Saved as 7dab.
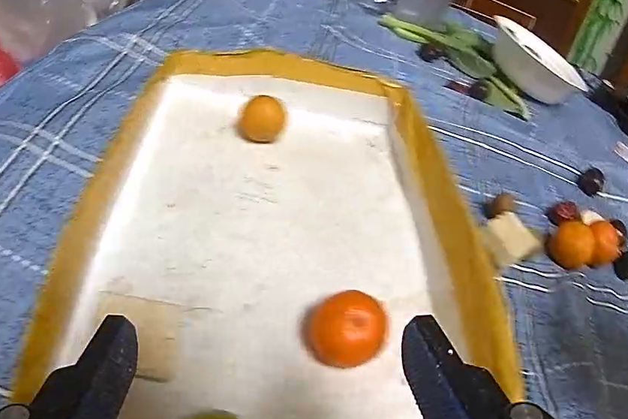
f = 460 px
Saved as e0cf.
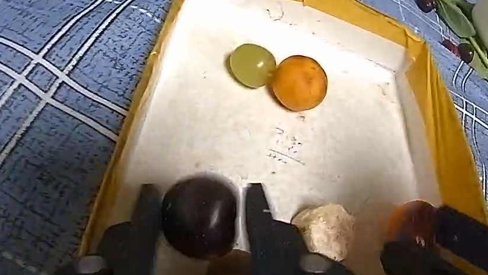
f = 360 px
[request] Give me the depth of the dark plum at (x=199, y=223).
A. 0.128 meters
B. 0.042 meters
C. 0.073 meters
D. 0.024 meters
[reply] A
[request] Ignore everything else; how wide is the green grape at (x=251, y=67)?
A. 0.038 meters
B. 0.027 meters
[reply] B
